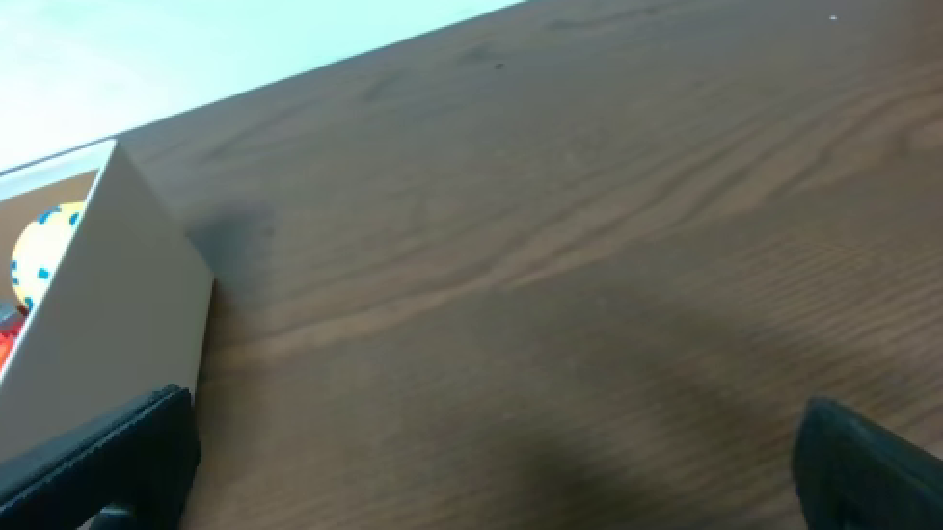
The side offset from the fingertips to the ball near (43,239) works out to 206 mm to the left.
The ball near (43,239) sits 287 mm from the camera.
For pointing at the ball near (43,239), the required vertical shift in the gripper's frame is down.
